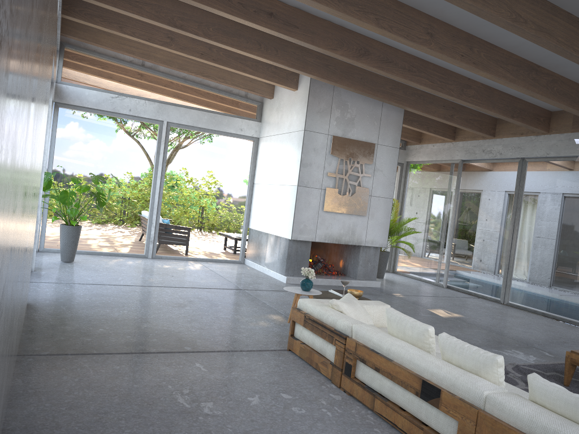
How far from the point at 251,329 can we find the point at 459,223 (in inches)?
261

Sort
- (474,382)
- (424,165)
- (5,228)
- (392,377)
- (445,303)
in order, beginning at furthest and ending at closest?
(424,165) → (445,303) → (392,377) → (474,382) → (5,228)

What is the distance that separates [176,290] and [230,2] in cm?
385

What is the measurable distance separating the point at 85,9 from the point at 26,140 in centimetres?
633

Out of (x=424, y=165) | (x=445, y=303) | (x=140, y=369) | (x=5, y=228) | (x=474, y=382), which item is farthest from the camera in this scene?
(x=424, y=165)

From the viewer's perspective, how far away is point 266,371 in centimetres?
414

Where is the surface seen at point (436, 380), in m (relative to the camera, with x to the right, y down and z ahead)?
(0.90, 1.00, 3.06)

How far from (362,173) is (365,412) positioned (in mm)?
6097

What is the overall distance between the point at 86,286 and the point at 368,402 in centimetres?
438

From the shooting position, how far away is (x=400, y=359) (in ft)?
11.1

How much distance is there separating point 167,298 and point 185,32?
372 cm

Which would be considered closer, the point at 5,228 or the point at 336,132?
the point at 5,228

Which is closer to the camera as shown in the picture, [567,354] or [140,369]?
[140,369]

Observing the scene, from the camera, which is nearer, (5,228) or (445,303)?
(5,228)

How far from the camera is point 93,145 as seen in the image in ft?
30.3

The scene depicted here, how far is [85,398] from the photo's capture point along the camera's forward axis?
323 cm

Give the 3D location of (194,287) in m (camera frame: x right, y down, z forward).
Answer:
(-1.40, 1.04, 7.36)

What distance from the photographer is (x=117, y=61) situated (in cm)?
925

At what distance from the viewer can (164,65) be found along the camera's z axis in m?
9.16

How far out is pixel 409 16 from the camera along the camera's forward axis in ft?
19.2

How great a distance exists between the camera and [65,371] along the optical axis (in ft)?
11.9

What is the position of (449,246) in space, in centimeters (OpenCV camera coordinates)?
(339, 62, 1065)

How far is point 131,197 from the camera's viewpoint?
378 inches
